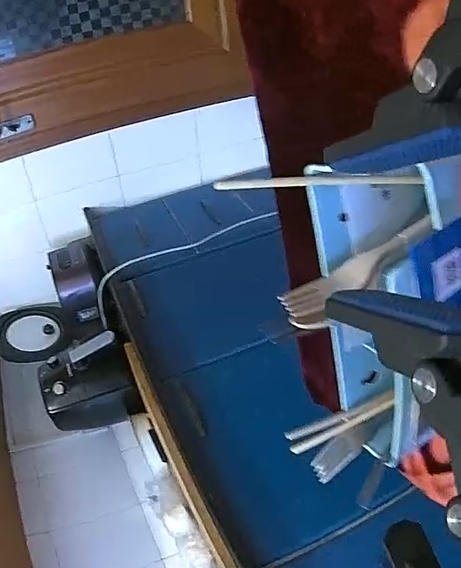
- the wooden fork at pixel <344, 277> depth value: 0.26 m
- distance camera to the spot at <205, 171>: 1.63 m
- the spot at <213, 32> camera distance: 1.31 m
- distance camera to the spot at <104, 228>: 1.47 m
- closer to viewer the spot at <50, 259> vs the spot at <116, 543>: the spot at <116, 543>
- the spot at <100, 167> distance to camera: 1.46 m
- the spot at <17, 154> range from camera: 1.29 m
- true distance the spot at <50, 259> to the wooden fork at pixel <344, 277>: 1.35 m
